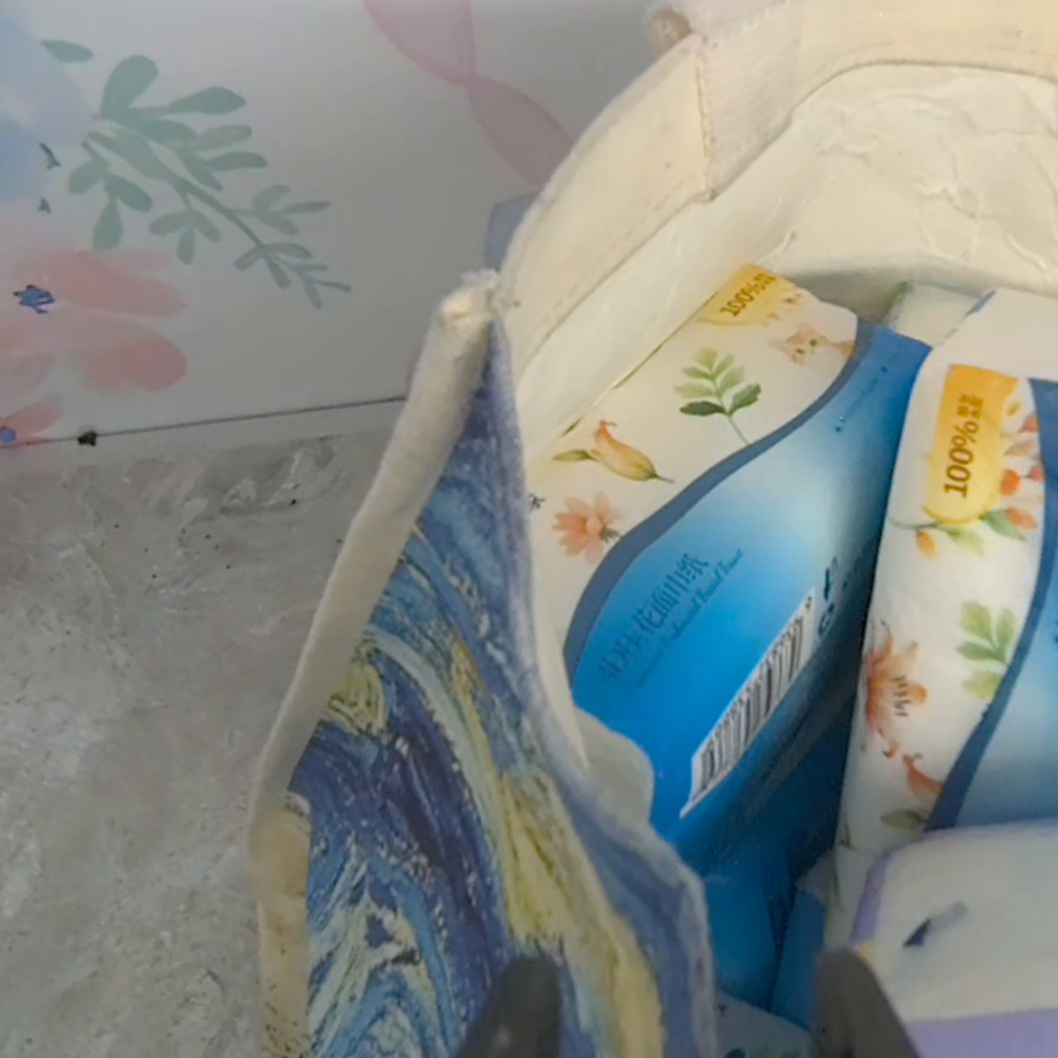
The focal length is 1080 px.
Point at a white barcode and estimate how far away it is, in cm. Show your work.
Pixel: (716, 758)
Edges: (684, 804), (816, 617)
Apparent size = sqrt((816 - 684)**2 + (804 - 617)**2) = 229 px
Actual size ~ 4.1 cm
Distance from the camera = focal length * actual size / apparent size = 1080 * 4.1 / 229 = 19.3 cm
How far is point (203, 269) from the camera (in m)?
0.410
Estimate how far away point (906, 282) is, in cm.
29.1
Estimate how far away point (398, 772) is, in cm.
19.4
